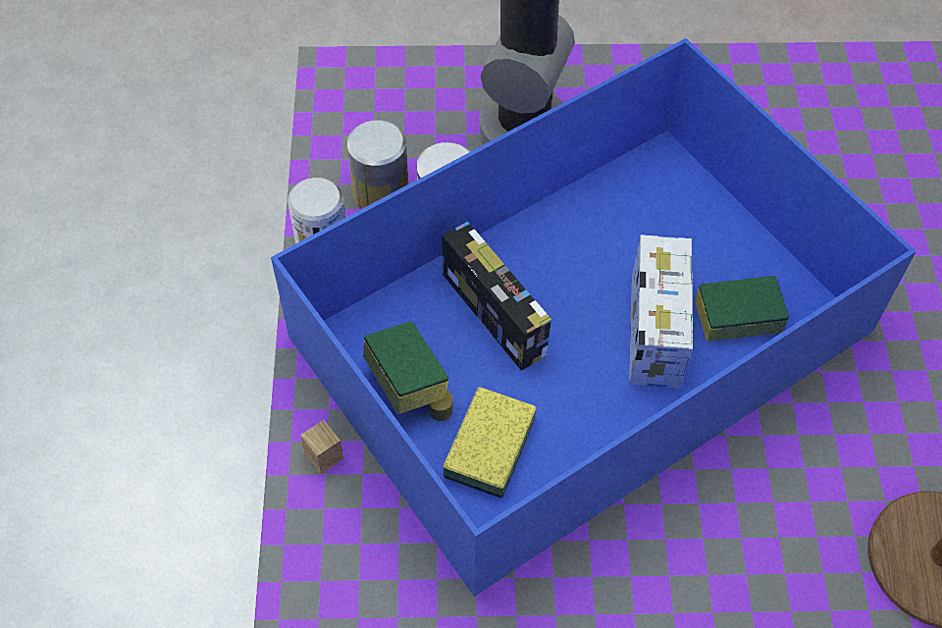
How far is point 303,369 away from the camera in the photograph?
1485 millimetres

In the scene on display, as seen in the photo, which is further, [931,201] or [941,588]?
[931,201]

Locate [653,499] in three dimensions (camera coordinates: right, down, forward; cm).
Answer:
(20.7, 21.1, 139.7)

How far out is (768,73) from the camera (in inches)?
69.00

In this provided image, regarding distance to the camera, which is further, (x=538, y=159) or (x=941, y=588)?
(x=538, y=159)

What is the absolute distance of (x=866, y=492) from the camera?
1.404 m

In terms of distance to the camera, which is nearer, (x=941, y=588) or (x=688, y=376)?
(x=941, y=588)

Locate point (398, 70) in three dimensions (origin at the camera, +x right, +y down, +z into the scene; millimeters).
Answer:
(-103, -347, 1751)

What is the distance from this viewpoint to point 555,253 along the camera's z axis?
157.7 centimetres

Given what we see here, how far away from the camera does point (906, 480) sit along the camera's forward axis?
1412mm

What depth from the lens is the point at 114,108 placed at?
8.654 feet

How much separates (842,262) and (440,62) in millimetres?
635

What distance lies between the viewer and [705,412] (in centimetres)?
134.5

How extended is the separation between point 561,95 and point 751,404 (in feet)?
1.784

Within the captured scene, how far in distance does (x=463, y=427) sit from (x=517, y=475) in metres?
0.083

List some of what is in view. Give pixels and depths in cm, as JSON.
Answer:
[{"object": "can", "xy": [377, 161], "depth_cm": 151.9}, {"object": "sponge", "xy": [741, 308], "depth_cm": 149.0}]

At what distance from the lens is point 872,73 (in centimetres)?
175.4

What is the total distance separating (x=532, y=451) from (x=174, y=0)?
1.807 meters
